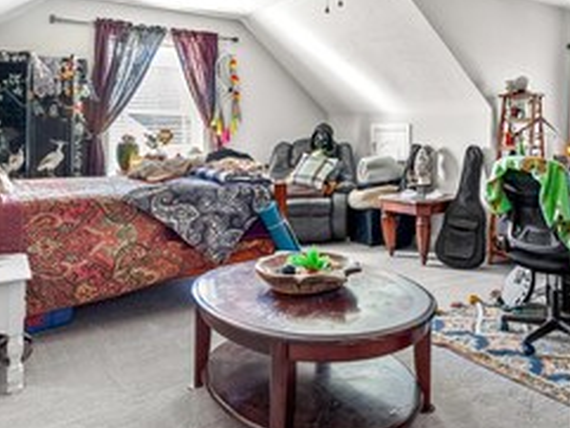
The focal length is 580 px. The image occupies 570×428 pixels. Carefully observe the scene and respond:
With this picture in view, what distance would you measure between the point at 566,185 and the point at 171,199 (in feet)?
7.55

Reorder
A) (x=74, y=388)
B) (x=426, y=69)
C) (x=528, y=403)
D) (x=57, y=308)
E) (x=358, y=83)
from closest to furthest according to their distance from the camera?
(x=528, y=403), (x=74, y=388), (x=57, y=308), (x=426, y=69), (x=358, y=83)

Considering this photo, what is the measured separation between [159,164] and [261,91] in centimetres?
253

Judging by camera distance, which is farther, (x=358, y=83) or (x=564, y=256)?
(x=358, y=83)

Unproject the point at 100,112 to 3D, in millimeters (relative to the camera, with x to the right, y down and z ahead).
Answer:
(-1634, -1022, 6157)

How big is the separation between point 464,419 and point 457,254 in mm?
2528

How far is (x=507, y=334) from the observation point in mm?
3118

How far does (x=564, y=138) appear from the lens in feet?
16.8

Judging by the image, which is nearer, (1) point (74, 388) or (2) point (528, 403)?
(2) point (528, 403)

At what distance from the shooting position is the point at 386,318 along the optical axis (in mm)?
2119

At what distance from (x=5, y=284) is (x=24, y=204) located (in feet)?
2.34

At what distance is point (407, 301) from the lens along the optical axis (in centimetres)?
227

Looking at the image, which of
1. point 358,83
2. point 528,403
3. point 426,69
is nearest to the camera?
point 528,403

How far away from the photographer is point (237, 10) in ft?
20.2

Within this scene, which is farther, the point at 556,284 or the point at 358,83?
the point at 358,83

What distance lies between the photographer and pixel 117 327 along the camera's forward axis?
377cm

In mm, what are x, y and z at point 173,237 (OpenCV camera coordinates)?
(-588, 108, 3841)

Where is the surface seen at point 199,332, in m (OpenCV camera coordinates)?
(-0.31, 0.48, 2.78)

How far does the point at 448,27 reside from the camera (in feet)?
14.7

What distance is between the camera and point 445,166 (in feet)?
17.5

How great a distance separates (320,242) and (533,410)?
12.2ft

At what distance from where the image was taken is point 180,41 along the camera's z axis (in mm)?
6367

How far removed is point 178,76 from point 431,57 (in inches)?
114
